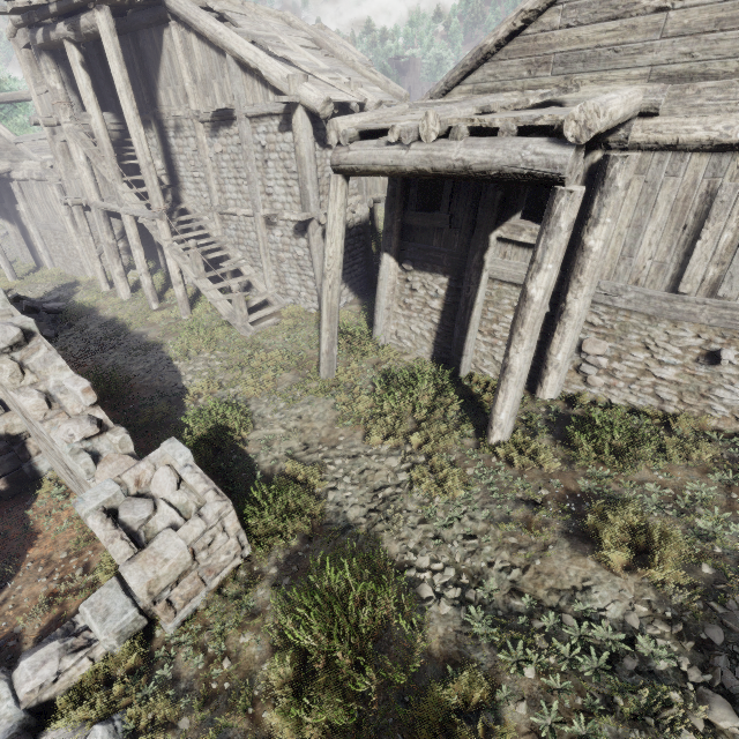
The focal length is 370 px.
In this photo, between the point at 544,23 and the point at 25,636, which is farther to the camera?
the point at 544,23

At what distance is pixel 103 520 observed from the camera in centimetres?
464

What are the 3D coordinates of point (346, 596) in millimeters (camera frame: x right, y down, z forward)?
(-262, 2636, 4293)

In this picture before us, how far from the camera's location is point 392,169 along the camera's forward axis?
256 inches

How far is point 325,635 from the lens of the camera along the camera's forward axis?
409 cm

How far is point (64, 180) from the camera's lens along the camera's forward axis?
15477 millimetres

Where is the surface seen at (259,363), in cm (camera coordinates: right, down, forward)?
(-322, -19, 1078)

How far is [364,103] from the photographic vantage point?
11.6m

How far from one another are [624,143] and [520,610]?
706 cm

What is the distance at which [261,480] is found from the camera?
719cm

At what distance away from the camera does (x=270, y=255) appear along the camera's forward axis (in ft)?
43.9

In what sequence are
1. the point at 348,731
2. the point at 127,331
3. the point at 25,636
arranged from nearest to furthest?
the point at 348,731, the point at 25,636, the point at 127,331

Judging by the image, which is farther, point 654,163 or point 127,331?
point 127,331

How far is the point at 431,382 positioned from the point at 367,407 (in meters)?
1.66

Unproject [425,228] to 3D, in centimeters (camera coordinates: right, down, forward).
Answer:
(135, -341, 891)

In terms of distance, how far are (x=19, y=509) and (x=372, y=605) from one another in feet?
24.6

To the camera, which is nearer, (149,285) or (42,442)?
(42,442)

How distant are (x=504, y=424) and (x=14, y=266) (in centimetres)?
3239

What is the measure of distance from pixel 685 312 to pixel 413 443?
5068mm

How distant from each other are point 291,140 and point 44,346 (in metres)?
8.63

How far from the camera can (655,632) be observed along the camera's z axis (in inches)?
148

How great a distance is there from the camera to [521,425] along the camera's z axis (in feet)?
24.0

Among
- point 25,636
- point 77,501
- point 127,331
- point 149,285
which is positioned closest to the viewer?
point 77,501
